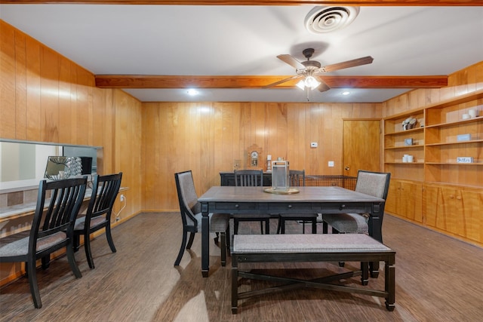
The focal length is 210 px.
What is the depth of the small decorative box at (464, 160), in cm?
307.0
